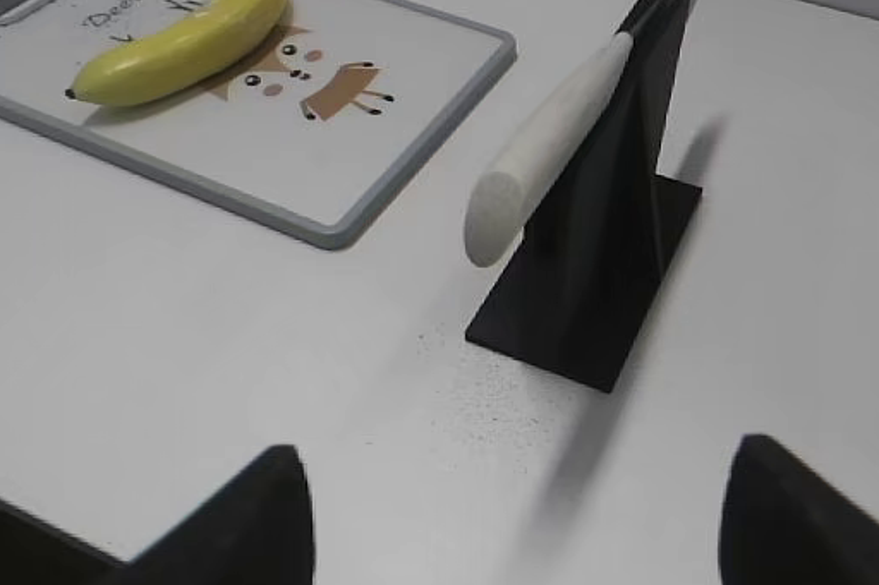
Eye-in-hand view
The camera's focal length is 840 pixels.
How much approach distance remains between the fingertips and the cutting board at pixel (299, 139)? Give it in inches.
about 16 inches
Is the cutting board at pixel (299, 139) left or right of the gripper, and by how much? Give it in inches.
left 5 inches
